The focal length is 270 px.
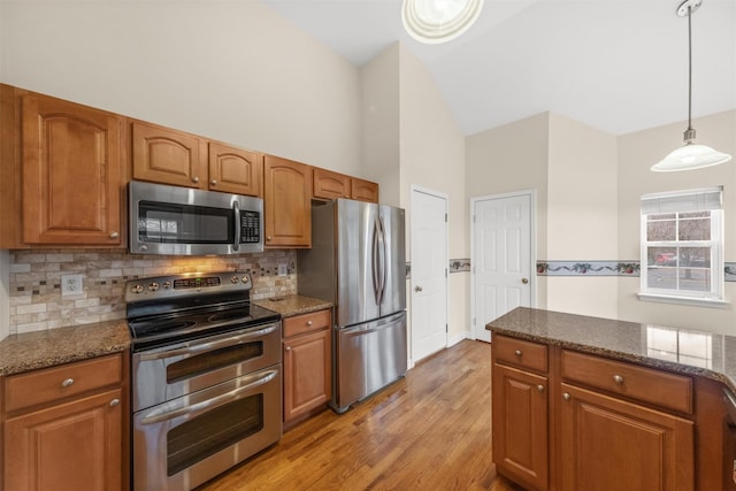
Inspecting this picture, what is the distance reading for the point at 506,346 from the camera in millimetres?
1493

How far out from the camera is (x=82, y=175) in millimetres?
1432

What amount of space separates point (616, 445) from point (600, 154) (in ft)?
12.5

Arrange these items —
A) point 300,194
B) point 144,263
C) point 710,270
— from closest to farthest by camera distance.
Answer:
point 144,263, point 300,194, point 710,270

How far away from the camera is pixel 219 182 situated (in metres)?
1.90

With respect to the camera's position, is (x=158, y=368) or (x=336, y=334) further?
(x=336, y=334)

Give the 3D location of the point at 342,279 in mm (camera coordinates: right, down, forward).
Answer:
(-213, 284, 2260)

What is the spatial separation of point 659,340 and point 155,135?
9.44ft

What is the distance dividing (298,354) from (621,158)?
4.66m

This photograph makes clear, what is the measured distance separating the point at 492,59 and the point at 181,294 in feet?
12.8

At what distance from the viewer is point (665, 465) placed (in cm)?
108

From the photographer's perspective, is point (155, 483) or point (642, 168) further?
point (642, 168)

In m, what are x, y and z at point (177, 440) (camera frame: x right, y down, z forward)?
(-1.04, 1.07, 1.50)

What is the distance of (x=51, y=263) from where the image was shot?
1574 millimetres

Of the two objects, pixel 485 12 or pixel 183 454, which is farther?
pixel 485 12

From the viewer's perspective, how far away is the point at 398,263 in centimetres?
275

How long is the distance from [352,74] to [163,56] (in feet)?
6.58

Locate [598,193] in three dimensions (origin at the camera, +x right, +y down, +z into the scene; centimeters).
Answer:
(304, -68, 362)

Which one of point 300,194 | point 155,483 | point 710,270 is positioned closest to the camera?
point 155,483

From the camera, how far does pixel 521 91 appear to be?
3348 millimetres

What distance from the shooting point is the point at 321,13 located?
8.79 feet

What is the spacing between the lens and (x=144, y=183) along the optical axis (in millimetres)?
1579

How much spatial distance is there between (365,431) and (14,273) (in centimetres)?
234
